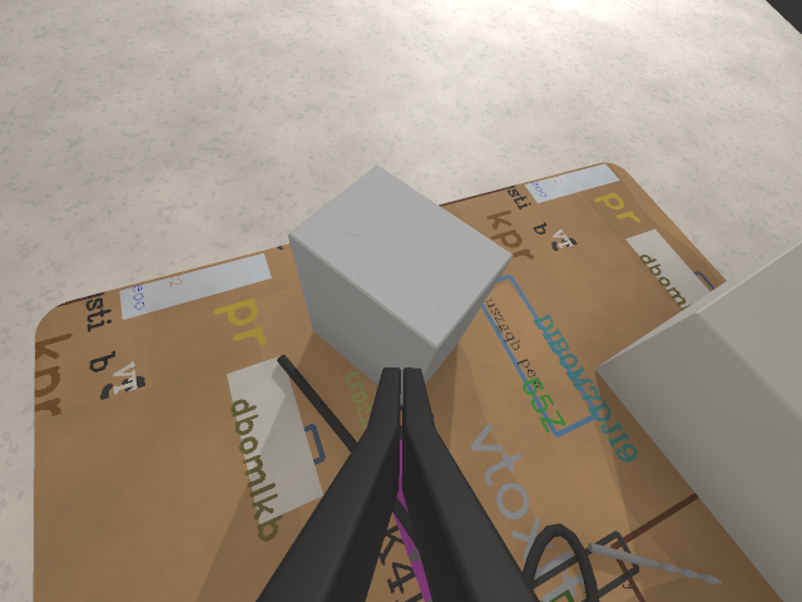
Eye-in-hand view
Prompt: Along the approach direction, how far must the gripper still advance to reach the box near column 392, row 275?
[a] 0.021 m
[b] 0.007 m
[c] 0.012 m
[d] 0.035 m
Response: d

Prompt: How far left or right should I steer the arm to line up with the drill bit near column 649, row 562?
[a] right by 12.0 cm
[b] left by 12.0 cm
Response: a

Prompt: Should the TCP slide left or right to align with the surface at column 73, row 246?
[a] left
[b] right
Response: a

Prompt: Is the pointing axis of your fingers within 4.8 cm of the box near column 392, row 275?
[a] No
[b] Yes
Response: b

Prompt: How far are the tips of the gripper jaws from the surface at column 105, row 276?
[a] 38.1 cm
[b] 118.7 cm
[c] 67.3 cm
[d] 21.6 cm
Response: d

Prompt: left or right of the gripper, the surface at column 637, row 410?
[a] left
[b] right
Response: b

